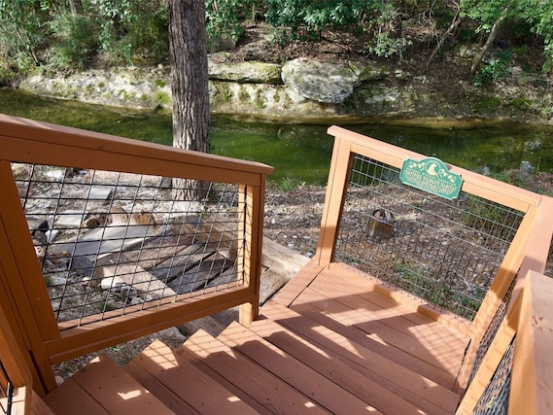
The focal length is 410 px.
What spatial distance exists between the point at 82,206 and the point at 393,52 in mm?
8443

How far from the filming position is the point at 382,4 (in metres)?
9.28

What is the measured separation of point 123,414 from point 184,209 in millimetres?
3485

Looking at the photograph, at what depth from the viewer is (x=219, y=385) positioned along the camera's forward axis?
1845 millimetres

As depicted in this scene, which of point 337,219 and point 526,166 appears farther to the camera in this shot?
point 526,166

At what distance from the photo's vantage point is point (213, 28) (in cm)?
968

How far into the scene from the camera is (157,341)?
6.57 feet

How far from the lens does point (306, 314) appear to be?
2.92 m

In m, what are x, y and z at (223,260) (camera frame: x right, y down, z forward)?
(-0.47, 0.47, 3.61)

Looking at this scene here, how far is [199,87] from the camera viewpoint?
4.46 meters

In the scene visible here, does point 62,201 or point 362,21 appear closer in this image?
point 62,201

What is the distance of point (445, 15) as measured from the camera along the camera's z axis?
10667mm

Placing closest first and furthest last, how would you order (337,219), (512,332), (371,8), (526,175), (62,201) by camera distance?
(512,332)
(337,219)
(62,201)
(526,175)
(371,8)

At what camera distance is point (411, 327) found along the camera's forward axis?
2917mm

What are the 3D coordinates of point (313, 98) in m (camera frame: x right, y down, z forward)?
(0.83, -2.47, 9.38)

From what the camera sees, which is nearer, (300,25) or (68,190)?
(68,190)

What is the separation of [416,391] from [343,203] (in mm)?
1352

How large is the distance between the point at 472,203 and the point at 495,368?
397 centimetres

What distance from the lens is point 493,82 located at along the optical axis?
1035 centimetres

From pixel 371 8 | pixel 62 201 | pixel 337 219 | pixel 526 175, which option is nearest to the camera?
pixel 337 219

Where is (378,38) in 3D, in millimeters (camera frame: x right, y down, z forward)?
(2377, -3947, 9698)

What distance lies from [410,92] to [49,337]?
10.00 m

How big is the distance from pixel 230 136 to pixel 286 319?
20.3 feet
